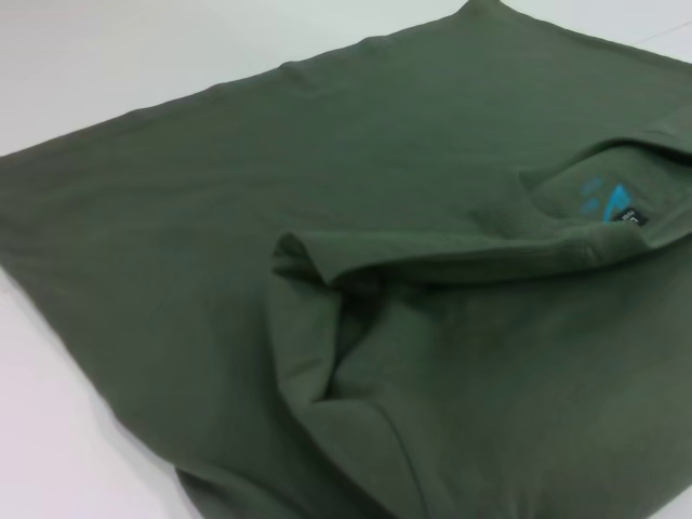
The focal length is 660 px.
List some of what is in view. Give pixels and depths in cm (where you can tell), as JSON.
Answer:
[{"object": "tag", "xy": [633, 217]}, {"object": "shirt", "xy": [324, 161], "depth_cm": 41.6}]

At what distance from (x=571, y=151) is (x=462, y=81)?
0.401ft

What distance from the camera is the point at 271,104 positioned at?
47.9 centimetres

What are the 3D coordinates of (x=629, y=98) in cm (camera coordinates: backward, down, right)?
(-48.5, -12.1, 21.2)

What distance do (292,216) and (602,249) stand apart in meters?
0.164

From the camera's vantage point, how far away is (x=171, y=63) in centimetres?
54.2

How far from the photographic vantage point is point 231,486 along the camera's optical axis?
0.242m

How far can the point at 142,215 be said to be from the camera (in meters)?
0.368

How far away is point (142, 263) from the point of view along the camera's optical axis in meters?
0.337

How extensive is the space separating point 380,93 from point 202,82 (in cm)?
13.7

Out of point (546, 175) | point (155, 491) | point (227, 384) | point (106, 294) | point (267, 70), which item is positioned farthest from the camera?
point (267, 70)

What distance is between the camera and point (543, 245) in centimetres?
32.9

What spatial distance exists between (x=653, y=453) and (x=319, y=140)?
0.271 meters

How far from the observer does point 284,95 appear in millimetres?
491

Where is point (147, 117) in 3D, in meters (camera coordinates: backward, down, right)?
(-0.462, -0.103, -0.134)

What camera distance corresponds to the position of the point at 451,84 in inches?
19.88

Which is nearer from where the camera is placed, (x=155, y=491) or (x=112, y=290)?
(x=155, y=491)

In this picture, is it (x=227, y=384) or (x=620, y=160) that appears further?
(x=620, y=160)
